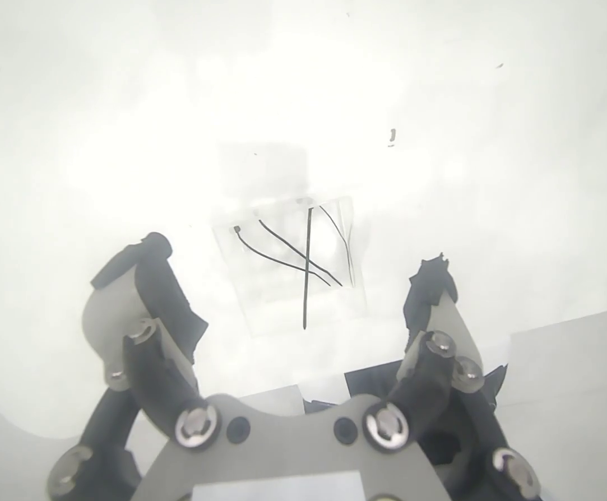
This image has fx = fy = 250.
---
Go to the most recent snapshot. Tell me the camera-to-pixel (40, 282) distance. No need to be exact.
~22 cm

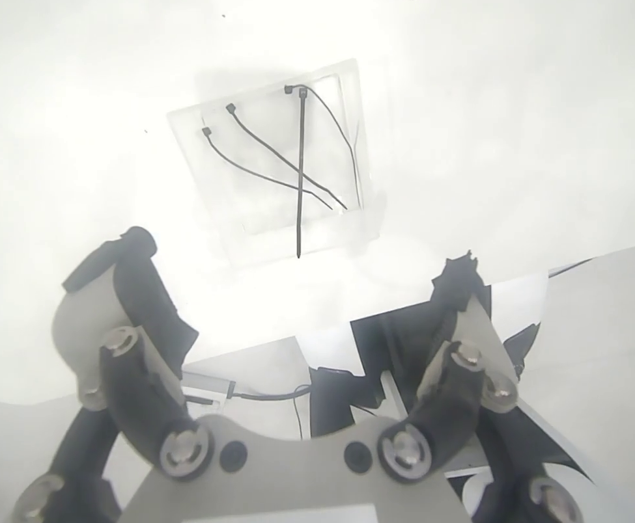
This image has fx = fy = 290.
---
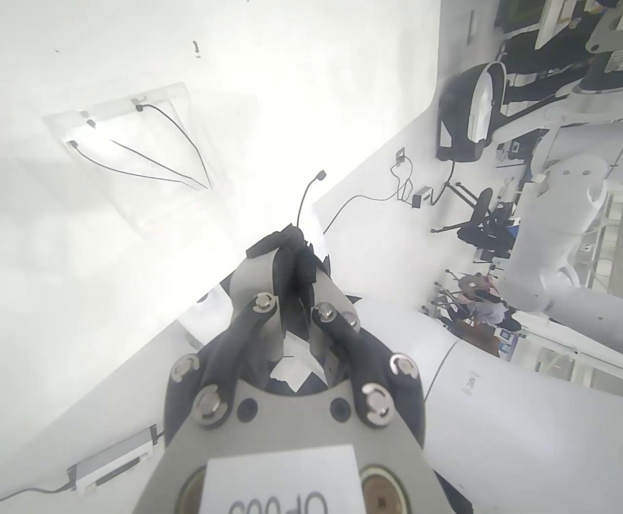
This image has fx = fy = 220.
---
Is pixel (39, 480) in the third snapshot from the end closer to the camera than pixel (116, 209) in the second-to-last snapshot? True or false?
false

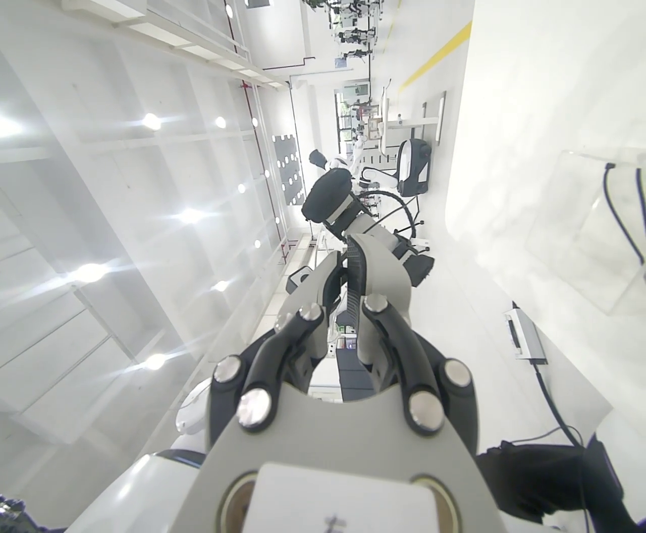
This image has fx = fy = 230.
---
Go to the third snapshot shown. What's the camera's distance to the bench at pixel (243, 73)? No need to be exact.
~23 cm

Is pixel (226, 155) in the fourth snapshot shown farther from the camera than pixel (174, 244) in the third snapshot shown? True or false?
true

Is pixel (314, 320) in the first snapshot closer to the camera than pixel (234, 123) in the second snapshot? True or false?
false

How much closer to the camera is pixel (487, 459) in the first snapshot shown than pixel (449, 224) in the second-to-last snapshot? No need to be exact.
293 cm

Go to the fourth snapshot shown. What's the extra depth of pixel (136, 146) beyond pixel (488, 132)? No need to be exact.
~338 cm

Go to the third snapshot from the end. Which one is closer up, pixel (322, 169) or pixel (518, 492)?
pixel (518, 492)

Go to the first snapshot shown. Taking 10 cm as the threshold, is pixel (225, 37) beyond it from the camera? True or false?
true

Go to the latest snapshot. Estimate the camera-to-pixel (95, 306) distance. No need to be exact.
~328 cm

